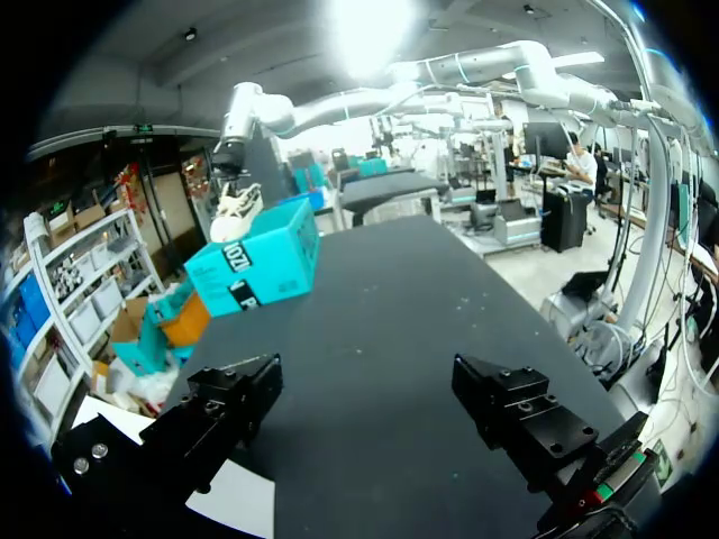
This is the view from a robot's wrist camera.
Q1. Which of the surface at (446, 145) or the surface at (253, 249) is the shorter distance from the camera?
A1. the surface at (253, 249)

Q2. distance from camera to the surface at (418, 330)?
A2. about 353 mm

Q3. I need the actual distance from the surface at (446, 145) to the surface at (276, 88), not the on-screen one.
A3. about 3543 mm

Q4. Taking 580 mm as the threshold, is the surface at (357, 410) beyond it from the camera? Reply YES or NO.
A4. NO

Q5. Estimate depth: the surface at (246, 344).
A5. about 403 mm

